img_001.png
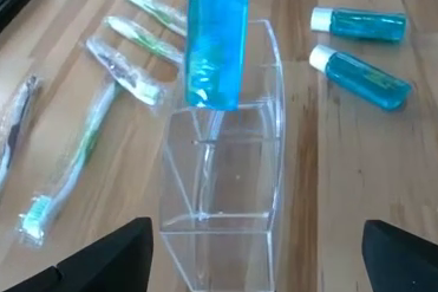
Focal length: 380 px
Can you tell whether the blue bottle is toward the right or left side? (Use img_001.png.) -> right
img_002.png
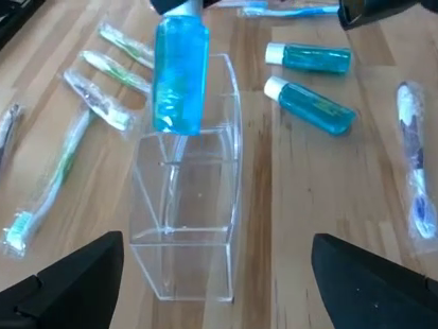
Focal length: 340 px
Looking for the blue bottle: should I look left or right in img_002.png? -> right
